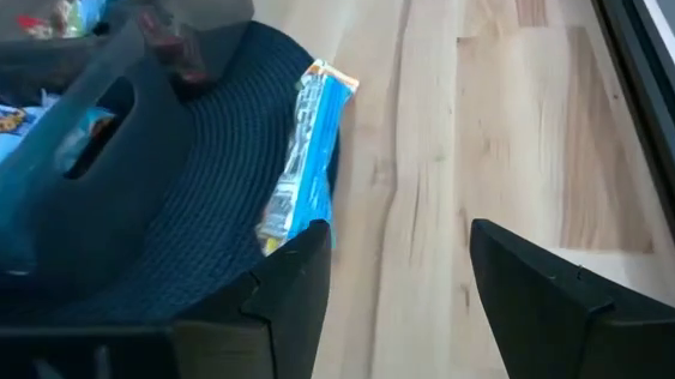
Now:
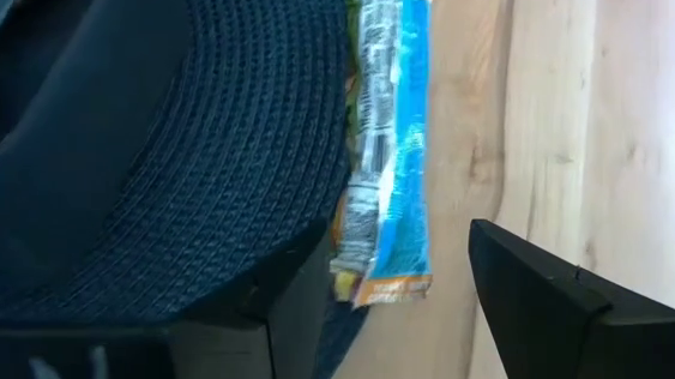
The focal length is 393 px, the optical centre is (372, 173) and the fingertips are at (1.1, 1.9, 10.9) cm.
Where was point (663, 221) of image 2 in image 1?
[514, 184]
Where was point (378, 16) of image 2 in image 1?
[307, 94]
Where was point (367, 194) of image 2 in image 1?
[286, 187]
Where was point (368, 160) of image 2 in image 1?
[288, 168]
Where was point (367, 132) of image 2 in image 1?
[291, 155]
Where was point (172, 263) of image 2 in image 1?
[175, 265]
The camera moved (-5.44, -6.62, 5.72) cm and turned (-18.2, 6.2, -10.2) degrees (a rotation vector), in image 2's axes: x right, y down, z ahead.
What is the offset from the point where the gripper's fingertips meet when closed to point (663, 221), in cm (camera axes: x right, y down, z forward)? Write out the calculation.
Match in image 1: (514, 184)
Lens distortion: small
Corrected for the turn = (514, 184) rotated by (18.2, -6.2, 10.2) degrees = (478, 80)
Disparity in x = 478 - 663 = -185 px
Pixels from centre = 478 - 372 = 106 px
Depth = (focal length * move right - pixels from centre * move ahead) / disparity = (393 * (-5.44) - 106 * 5.72) / (-185) = (-2137.92 - 606.32) / (-185) = -2744.24 / (-185) = 14.8 cm
Right of the camera ~ 11.1 cm
Down from the camera ~ 1.8 cm
Offset = (right, down, depth) - fingertips = (11.1, 1.8, 14.8) - (1.1, 1.9, 10.9) = (10.0, -0.1, 3.9) cm
Between the fingers? no
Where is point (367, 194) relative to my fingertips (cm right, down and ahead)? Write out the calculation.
Match in image 1: (286, 187)
Lens distortion: small
Corrected for the turn = (286, 187) rotated by (18.2, -6.2, 10.2) degrees = (245, 37)
Disparity in y = 37 - 194 = -157 px
Pixels from centre = 37 - 173 = -136 px
Depth = (focal length * move down - pixels from centre * move ahead) / disparity = (393 * (-6.62) - (-136) * 5.72) / (-157) = (-2601.66 - (-777.92)) / (-157) = -1823.74 / (-157) = 11.6 cm
Right of the camera = (x - centre x) * depth / focal length = (367 - 372) * 11.6 / 393 = -0.1 cm
Down from the camera = (y - centre y) * depth / focal length = (194 - 173) * 11.6 / 393 = 0.6 cm
Offset = (right, down, depth) - fingertips = (-0.1, 0.6, 11.6) - (1.1, 1.9, 10.9) = (-1.2, -1.3, 0.7) cm
Between the fingers? maybe
